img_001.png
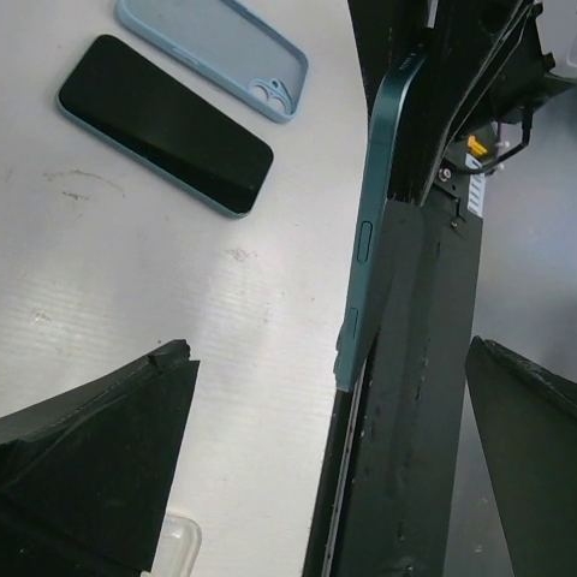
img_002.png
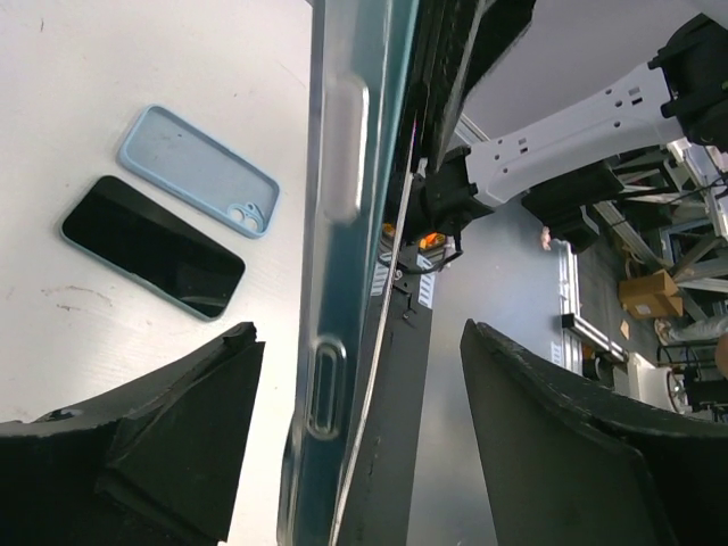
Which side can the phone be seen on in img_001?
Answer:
Left.
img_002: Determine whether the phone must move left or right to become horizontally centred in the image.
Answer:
Right.
